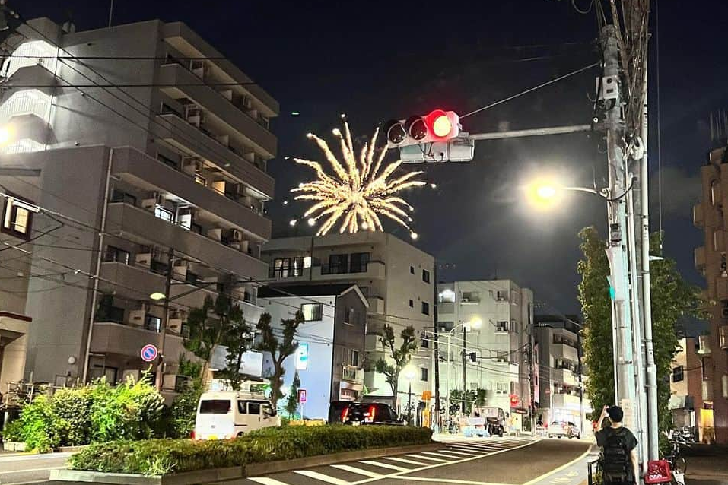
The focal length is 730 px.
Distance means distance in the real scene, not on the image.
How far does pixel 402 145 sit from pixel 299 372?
4585 cm

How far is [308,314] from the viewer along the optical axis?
56.1 meters

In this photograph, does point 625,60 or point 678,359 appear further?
point 678,359

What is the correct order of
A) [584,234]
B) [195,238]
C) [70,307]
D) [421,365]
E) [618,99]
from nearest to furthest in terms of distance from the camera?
[618,99] → [584,234] → [70,307] → [195,238] → [421,365]

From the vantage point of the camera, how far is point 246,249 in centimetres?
5031

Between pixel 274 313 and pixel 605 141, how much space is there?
158ft

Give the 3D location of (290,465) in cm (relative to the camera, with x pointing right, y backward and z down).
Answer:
(-202, -2008, 616)

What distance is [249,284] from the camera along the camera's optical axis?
50.3m

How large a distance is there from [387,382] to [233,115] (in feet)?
82.1

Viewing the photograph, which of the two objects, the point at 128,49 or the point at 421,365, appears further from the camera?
the point at 421,365

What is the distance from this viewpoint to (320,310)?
55.5 metres

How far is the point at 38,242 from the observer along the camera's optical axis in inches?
1507

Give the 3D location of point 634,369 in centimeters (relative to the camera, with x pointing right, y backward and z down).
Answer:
(371, -1004, 175)

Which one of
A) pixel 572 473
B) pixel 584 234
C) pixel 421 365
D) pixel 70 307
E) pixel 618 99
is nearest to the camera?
pixel 618 99

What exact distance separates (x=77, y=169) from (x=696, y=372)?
5378cm

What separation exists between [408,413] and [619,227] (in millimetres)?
45785

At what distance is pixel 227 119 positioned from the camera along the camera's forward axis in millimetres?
48191

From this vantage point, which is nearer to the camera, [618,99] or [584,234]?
[618,99]

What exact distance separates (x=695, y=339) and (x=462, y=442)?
29.2m

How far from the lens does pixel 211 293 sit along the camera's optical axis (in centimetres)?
4459

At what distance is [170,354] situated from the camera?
40.7 m

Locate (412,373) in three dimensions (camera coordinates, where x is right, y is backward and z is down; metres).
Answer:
(4.18, -62.66, 11.29)

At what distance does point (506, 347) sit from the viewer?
7814 centimetres
